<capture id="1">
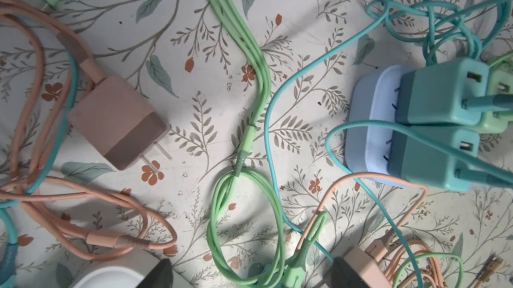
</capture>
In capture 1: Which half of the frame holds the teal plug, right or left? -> right
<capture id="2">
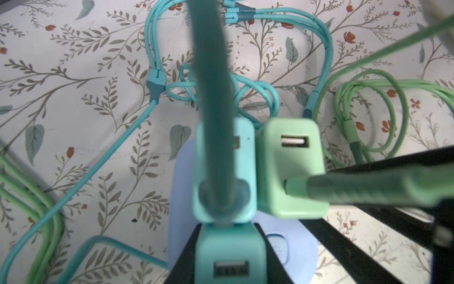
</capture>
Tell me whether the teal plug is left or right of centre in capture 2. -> left
